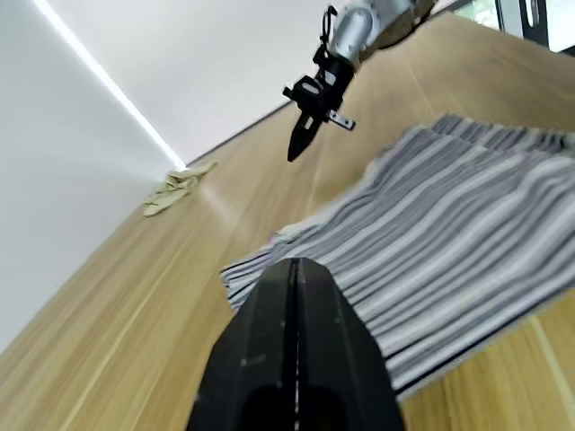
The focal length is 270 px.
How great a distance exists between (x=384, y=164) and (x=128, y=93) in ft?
3.002

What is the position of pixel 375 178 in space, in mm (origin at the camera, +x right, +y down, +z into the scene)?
(93, -62, 295)

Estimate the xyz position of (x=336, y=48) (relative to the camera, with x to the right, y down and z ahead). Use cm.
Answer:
(5.6, -23.0, 33.7)

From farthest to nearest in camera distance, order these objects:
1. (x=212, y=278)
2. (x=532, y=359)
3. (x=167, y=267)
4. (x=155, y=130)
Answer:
(x=155, y=130) > (x=167, y=267) > (x=212, y=278) > (x=532, y=359)

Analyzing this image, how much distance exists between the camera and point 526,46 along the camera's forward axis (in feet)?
1.073

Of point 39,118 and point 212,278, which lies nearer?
point 212,278

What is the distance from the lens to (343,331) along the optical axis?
0.200 feet

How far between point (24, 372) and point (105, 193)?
496mm

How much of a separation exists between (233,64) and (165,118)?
0.966ft

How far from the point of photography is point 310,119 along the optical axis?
0.390 m

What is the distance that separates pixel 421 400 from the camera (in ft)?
0.467

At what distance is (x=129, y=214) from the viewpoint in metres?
0.835

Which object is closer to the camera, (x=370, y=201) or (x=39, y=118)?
(x=370, y=201)

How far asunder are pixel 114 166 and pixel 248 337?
3.116 ft

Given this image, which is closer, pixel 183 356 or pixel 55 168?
pixel 183 356

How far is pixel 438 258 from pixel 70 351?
0.516m

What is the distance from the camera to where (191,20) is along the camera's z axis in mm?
733

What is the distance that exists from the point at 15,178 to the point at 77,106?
273mm

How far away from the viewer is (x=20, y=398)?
0.396 m

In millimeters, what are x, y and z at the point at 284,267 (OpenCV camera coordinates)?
(-2, 10, 87)

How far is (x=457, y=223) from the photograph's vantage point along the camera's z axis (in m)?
0.197

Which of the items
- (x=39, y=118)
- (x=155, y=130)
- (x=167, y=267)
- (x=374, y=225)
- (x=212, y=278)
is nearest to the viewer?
(x=374, y=225)

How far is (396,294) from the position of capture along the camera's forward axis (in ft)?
0.619
